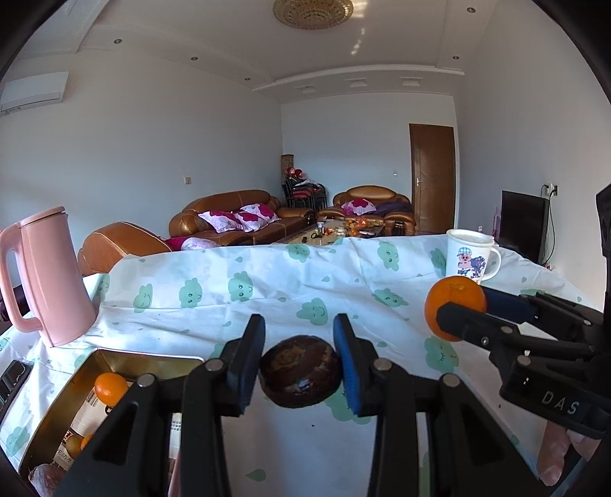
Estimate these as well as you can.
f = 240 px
[INFO] the dark brown round fruit seen at (300, 373) depth (from camera): 0.089 m
[INFO] 3D dist the dark brown round fruit seen at (300, 373) to the tablecloth seen at (267, 287): 0.309 m
[INFO] the tablecloth seen at (267, 287) distance to camera: 0.394 m
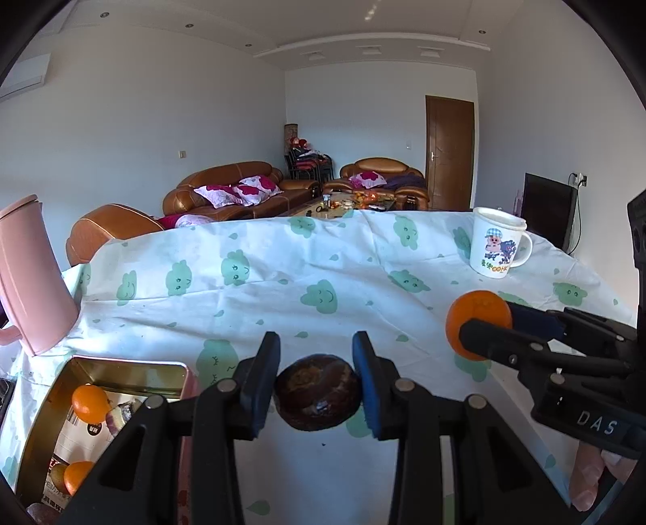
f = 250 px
[INFO] the dark brown fruit seen at (318, 398) depth (from camera): 0.087 m
[INFO] 3D dist the gold tin seen at (121, 366) to pixel (233, 397): 0.152 m
[INFO] the gold tin seen at (121, 366) distance to camera: 0.144 m
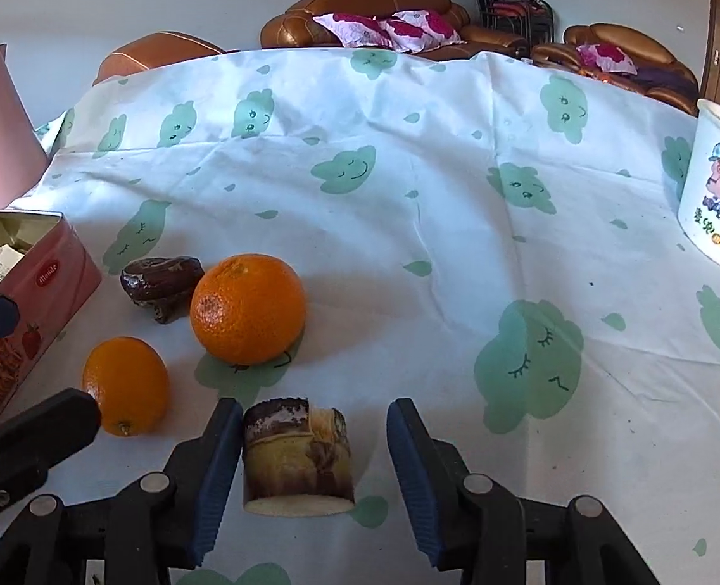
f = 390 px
[INFO] the dark brown wrinkled fruit seen at (161, 278) depth (from camera): 0.159 m
[INFO] 3D dist the dark brown wrinkled fruit seen at (161, 278) to the pink tin seen at (49, 278): 0.075 m
[INFO] the pink tin seen at (49, 278) distance to camera: 0.158 m
